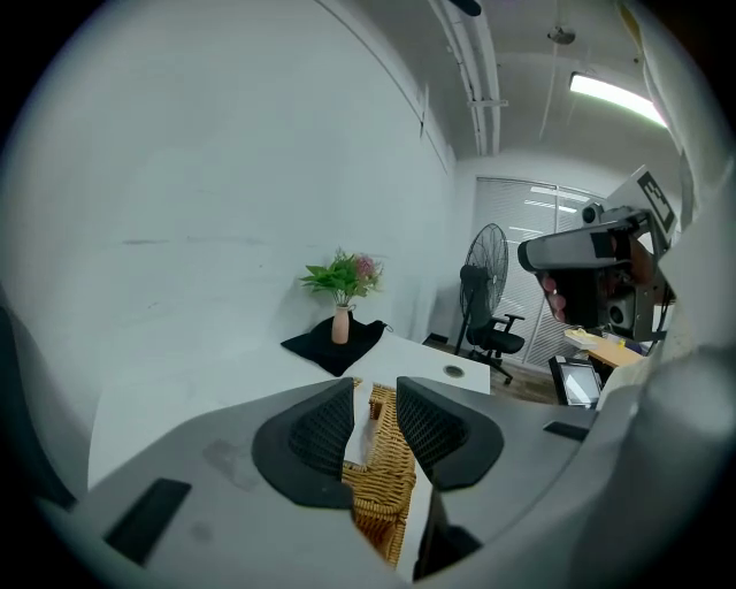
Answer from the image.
**Question:** Between the point at [254, 276] and the point at [442, 315], what's the distance?
(A) 45.7 inches
(B) 192.1 inches
(C) 93.7 inches
**Answer:** C

**Question:** Say whether the point at [254, 276] sits closer to the lens than the point at [322, 226] does.
(A) No
(B) Yes
**Answer:** B

**Question:** Give me the depth of the point at [430, 274].
(A) 70.4 inches
(B) 105.5 inches
(C) 158.3 inches
**Answer:** A

**Question:** Is the point at [442, 315] out past 60 inches from the camera?
(A) Yes
(B) No
**Answer:** A

**Question:** Guess how far the point at [451, 320] is from the lens.
(A) 20.5 inches
(B) 190.5 inches
(C) 43.1 inches
(D) 90.6 inches
**Answer:** D

